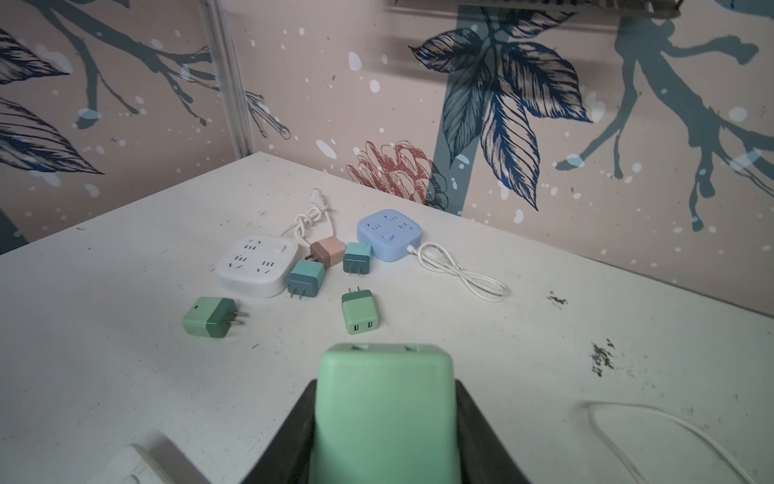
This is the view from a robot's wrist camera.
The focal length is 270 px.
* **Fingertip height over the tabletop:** 20.9 centimetres.
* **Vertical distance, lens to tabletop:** 30.6 centimetres.
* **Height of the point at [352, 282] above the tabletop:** 0.0 centimetres.
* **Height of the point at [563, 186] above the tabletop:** 9.9 centimetres.
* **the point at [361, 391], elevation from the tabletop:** 22.8 centimetres.
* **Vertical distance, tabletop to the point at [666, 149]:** 18.8 centimetres.
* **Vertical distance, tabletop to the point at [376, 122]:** 13.2 centimetres.
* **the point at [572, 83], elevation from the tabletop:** 25.3 centimetres.
